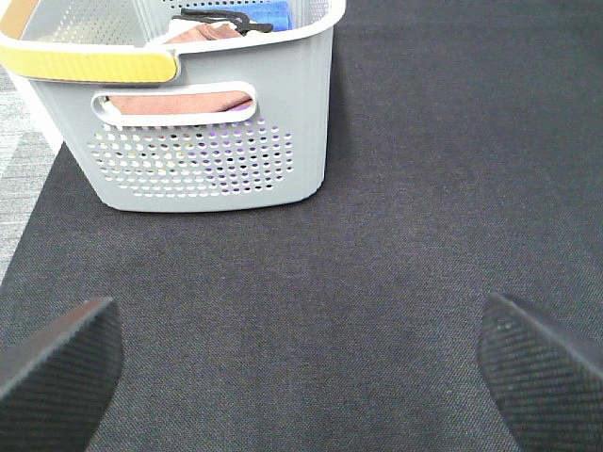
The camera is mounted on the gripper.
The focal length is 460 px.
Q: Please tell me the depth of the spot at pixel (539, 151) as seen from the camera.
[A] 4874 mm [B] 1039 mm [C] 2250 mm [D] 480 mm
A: [D] 480 mm
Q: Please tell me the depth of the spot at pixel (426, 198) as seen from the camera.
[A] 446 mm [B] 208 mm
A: [A] 446 mm
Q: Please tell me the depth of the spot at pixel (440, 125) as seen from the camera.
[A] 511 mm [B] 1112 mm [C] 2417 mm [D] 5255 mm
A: [A] 511 mm
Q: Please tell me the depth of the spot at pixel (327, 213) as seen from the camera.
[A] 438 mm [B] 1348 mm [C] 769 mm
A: [A] 438 mm
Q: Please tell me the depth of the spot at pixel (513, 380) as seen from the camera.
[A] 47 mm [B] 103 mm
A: [B] 103 mm
